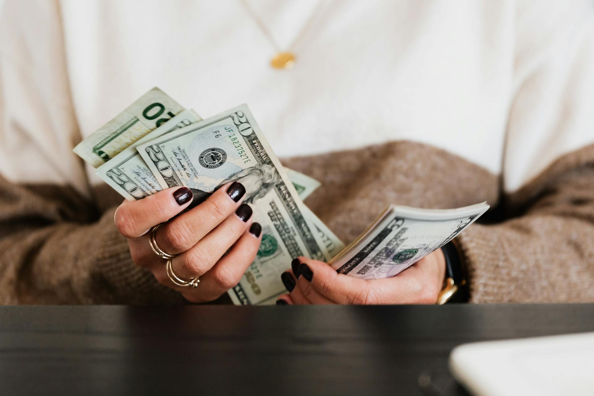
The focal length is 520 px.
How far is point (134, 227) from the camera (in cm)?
26.6
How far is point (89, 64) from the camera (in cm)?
40.2
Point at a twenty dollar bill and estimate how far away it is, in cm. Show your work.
Pixel: (262, 184)
Edge pixels: (189, 126), (319, 259)
Size in pixels = √((319 − 189)² + (259 − 126)²) = 186 px
Actual size ≈ 10.6 cm
Distance from the camera = focal length × actual size / size in pixels = 520 × 10.6 / 186 = 29.6 cm
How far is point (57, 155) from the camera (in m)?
0.42
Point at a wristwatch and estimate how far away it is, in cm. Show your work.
Pixel: (453, 277)
Edge pixels: (452, 241), (454, 301)
Size in pixels = √((454 − 452)² + (301 − 241)²) = 60 px
Actual size ≈ 3.6 cm
Distance from the camera = focal length × actual size / size in pixels = 520 × 3.6 / 60 = 31.2 cm
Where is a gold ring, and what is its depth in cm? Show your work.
Pixel: (157, 247)
Edge pixels: (150, 229), (167, 259)
Size in pixels = √((167 − 150)² + (259 − 229)²) = 34 px
Actual size ≈ 1.9 cm
Distance from the camera = focal length × actual size / size in pixels = 520 × 1.9 / 34 = 29.1 cm
